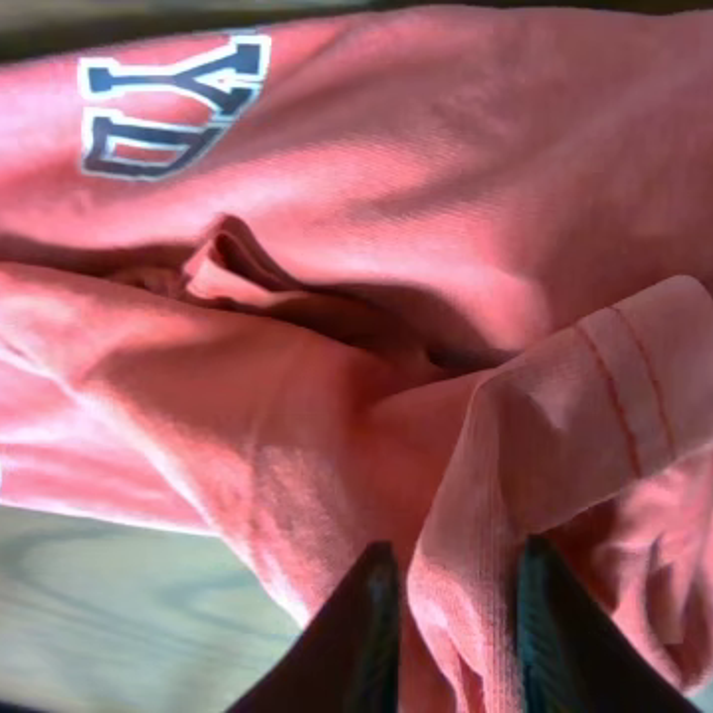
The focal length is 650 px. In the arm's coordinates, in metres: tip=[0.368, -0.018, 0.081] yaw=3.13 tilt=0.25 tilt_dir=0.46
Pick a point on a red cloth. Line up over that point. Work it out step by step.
Red cloth: at (508, 238)
Where the gripper would land: (523, 347)
Gap right in the picture ≈ -0.005 m
Gap up in the picture ≈ 0.027 m
Picture right, in the arm's axes = (cos(yaw), sin(yaw)) = (cos(3.13), sin(3.13)) = (-1.000, 0.012)
Picture up, in the arm's axes = (-sin(yaw), cos(yaw)) = (-0.012, -1.000)
Move = gap right · picture right + gap up · picture up = -0.005 · (-1.000, 0.012) + 0.027 · (-0.012, -1.000) = (0.005, -0.027) m
Target = tip + move = (0.368, -0.018) + (0.005, -0.027) = (0.373, -0.045) m
Length of the move = √(0.005² + (-0.027)²) = 0.027 m
Lined up already (within 0.02 m)? 0.027 ≥ 0.02, so no
